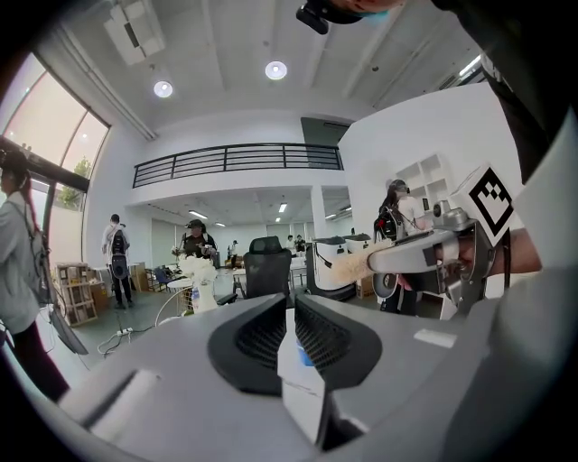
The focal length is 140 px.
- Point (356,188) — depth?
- About 286.2 cm
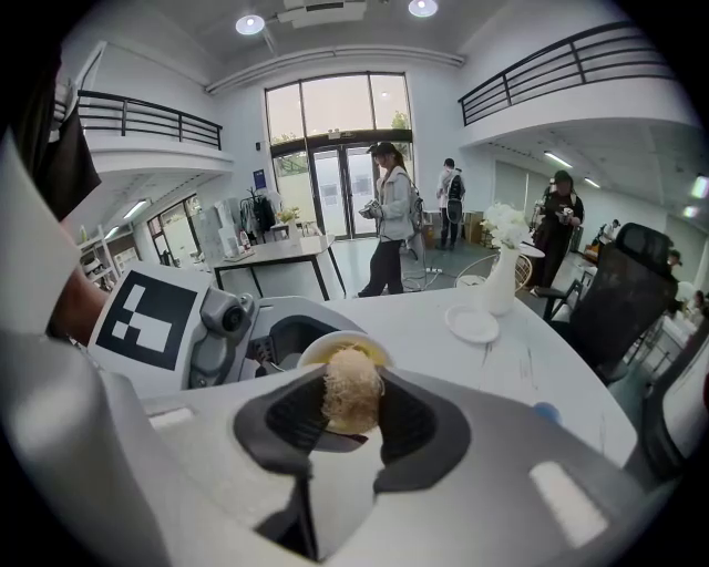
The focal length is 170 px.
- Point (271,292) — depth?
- About 234.5 cm
